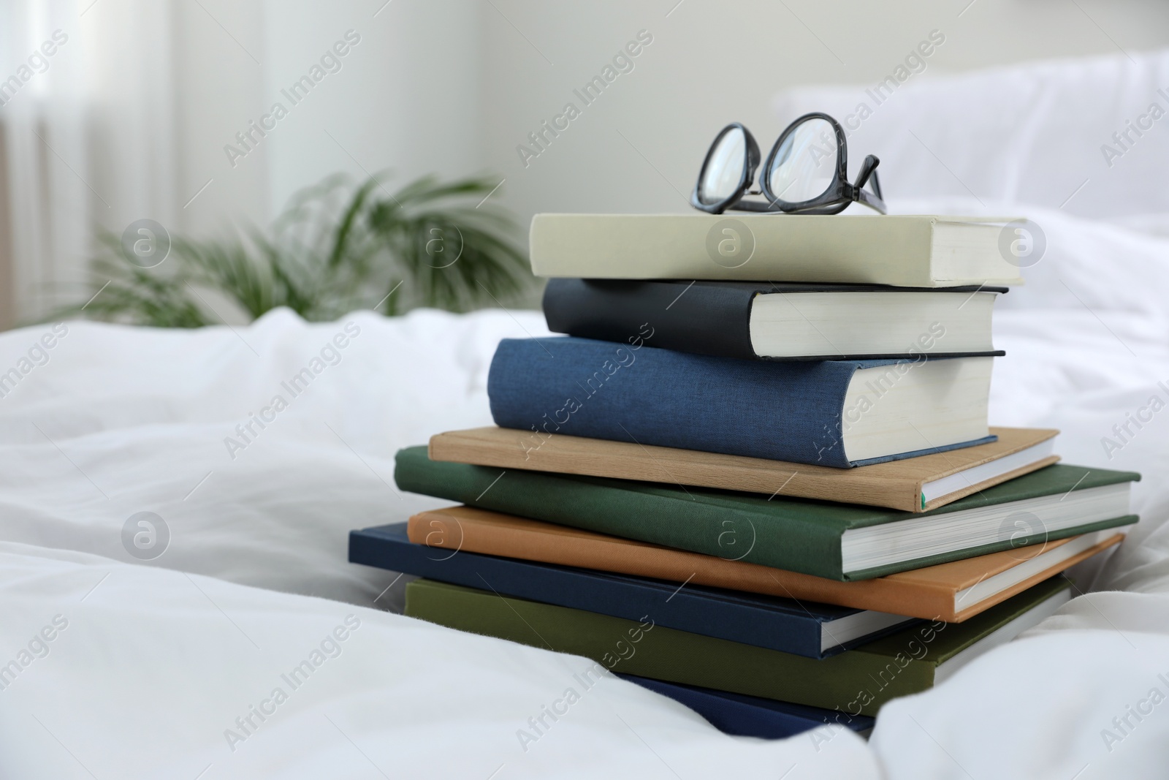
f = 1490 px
Is the hardcover book seen at (x=792, y=517) less than 30 cm away from where the picture was taken? True or false? False
distance camera the brown hardcover book seen at (x=712, y=571) It's 48.7 cm away.
So how far away from us is the eyeglasses in this picture? Its depth is about 57.9 cm.
What's the distance to the black hardcover book seen at (x=775, y=317) from the camera position? Close to 49.4 cm.
What's the camera's distance to the navy blue book seen at (x=635, y=598)? Its depth is about 49.8 cm.
